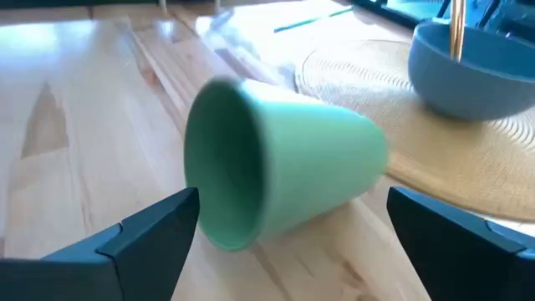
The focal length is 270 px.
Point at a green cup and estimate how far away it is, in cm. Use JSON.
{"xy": [287, 154], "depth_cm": 11.0}
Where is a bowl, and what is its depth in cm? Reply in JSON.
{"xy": [478, 88], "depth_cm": 24.5}
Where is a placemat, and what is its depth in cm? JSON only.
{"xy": [461, 160], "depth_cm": 26.1}
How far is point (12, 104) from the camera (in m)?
0.245
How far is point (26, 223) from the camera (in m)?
0.169
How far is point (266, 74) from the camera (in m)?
0.340
